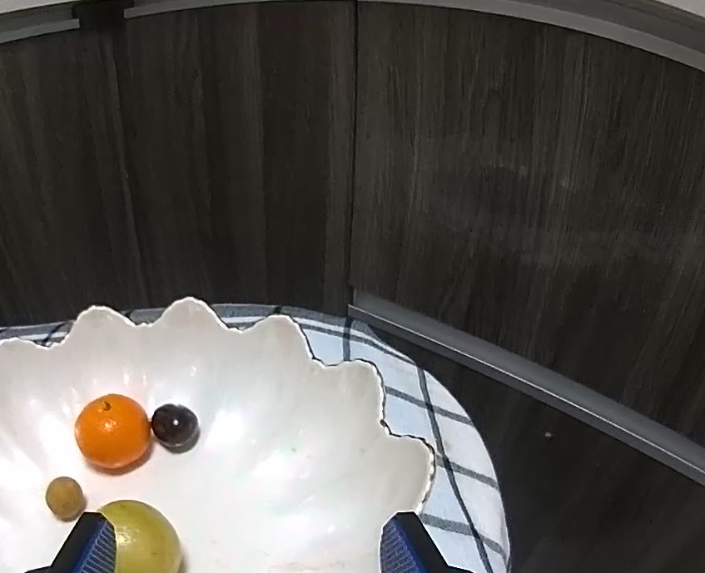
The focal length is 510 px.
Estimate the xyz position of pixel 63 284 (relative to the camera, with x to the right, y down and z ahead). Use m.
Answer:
(-0.411, -0.015, 0.657)

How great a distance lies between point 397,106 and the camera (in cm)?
45.4

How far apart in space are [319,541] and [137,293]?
667 mm

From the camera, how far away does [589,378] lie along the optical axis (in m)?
0.452

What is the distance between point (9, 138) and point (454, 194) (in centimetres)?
52.5

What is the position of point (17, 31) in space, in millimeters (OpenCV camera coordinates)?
(-383, -344, 480)

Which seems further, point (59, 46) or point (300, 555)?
point (59, 46)

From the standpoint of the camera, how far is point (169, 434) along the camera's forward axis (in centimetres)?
27.4

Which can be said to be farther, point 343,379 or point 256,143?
point 256,143

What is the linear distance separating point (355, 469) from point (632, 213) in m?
0.306

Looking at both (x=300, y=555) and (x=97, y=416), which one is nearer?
(x=300, y=555)

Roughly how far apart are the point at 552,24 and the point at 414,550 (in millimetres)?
397

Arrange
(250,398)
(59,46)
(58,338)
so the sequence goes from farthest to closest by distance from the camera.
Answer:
(59,46) > (58,338) > (250,398)

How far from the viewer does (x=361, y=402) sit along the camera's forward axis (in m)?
0.261

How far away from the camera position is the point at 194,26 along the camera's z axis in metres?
0.525

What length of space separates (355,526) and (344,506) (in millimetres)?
15

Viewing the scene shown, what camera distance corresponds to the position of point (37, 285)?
618mm

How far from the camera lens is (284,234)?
59.0cm

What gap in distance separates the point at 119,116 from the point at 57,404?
523mm

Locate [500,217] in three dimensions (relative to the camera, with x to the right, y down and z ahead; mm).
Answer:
(134, -65, 446)

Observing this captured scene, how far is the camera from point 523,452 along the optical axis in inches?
20.37

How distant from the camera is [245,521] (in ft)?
0.804

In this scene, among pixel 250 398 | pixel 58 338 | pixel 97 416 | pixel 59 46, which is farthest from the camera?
pixel 59 46
